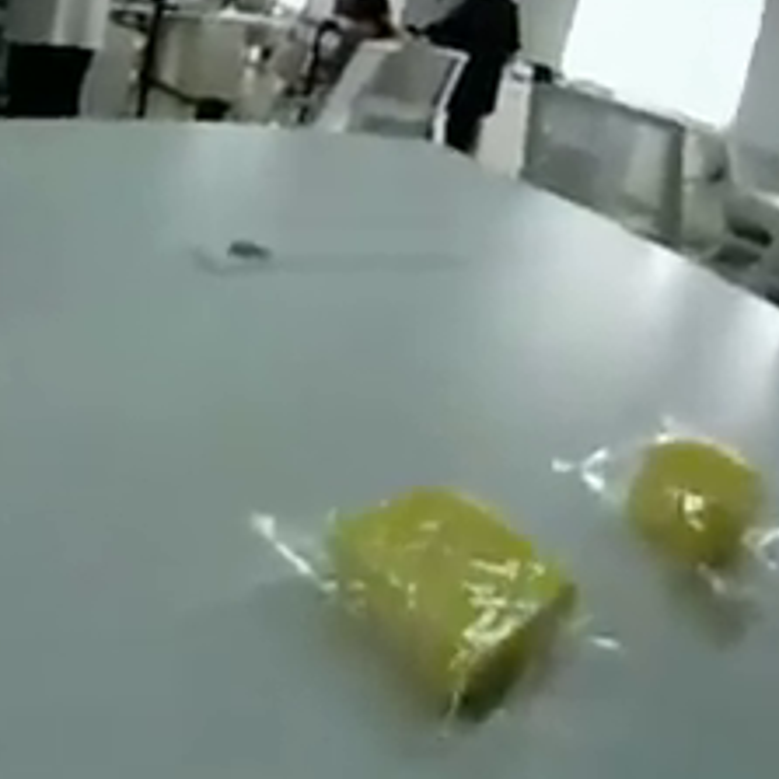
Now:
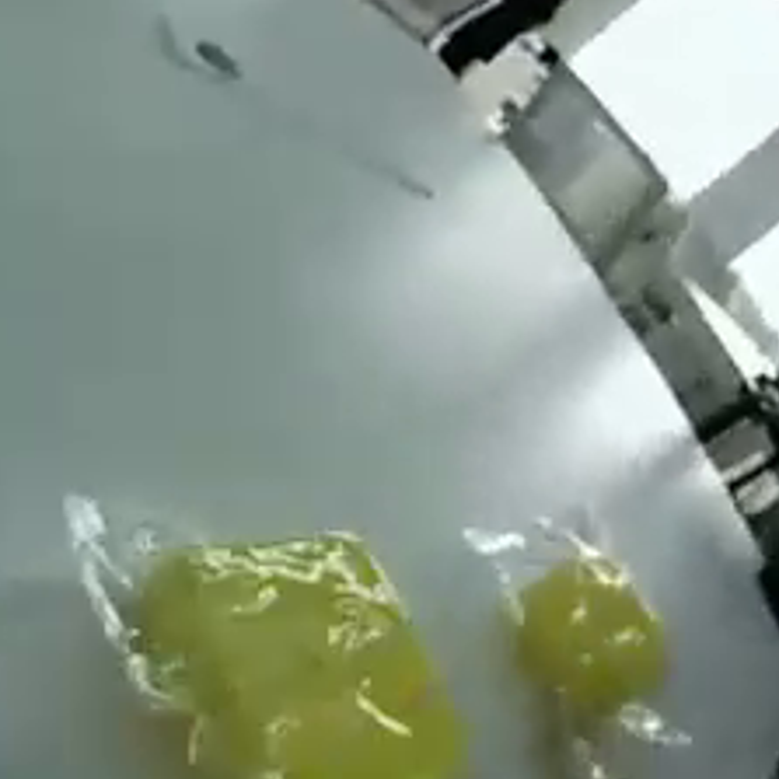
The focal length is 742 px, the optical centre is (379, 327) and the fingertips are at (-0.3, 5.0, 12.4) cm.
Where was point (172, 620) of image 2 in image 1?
[344, 562]
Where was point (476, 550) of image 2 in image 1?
[580, 477]
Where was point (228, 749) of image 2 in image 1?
[404, 627]
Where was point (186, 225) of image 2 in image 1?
[285, 366]
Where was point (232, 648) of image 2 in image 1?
[384, 564]
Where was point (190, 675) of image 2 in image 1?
[366, 589]
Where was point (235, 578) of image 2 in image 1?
[373, 525]
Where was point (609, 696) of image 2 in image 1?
[726, 534]
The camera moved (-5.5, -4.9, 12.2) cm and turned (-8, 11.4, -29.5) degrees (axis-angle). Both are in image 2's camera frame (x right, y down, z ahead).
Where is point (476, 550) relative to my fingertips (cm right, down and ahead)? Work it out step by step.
Match in image 1: (580, 477)
Lens distortion: small
Corrected for the turn = (580, 477) rotated by (8, -11.4, 29.5) degrees = (362, 412)
Parallax in y = 412 − 550 = -138 px
Pixels from centre = 412 − 327 = 85 px
Depth = (focal length × move down − pixels from centre × move ahead) / parallax = (742 × (-4.9) − 85 × 12.2) / (-138) = (-3635.8 − 1037) / (-138) = -4672.8 / (-138) = 33.9 cm
Right of the camera ≈ 4.6 cm
Down from the camera ≈ 10.6 cm
From the fingertips = (right, down, depth) − fingertips = (4.6, 10.6, 33.9) − (-0.3, 5.0, 12.4) = (4.9, 5.6, 21.5) cm
Between the fingers? no
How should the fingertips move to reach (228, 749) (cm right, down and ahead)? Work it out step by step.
Match in image 1: (404, 627)
Lens distortion: too large to triangulate
Depth ≈ 15.0 cm
Right of the camera ≈ -3.5 cm
Down from the camera ≈ 9.8 cm
From the fingertips = (right, down, depth) − fingertips = (-3.5, 9.8, 15.0) − (-0.3, 5.0, 12.4) = (-3.2, 4.8, 2.6) cm
Between the fingers? no
